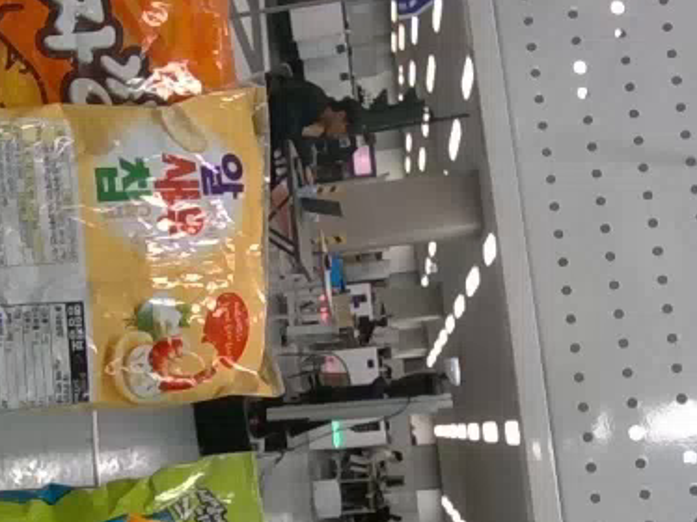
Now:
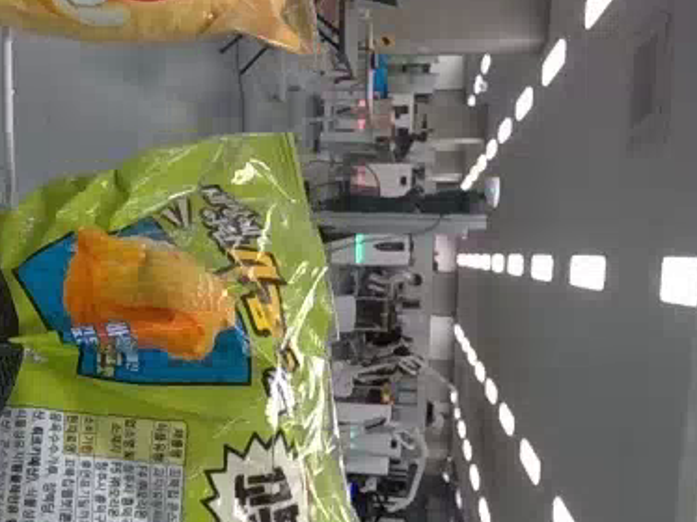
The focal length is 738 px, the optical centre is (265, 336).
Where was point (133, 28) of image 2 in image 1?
[174, 401]
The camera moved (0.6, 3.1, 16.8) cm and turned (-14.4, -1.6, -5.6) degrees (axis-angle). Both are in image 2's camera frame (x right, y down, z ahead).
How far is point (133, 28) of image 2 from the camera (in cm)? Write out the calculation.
Match in image 1: (174, 401)
Lens distortion: small
With the camera's turn undone = (174, 401) rotated by (14.4, 1.6, 5.6) degrees = (197, 206)
Disparity in y = 206 - 28 = 178 px
Pixels from centre = 206 - 336 = -130 px
Depth = (focal length · move down - pixels from centre · move ahead) / disparity = (738 · 3.1 - (-130) · 16.8) / 178 = (2287.8 - (-2184)) / 178 = 4471.8 / 178 = 25.1 cm
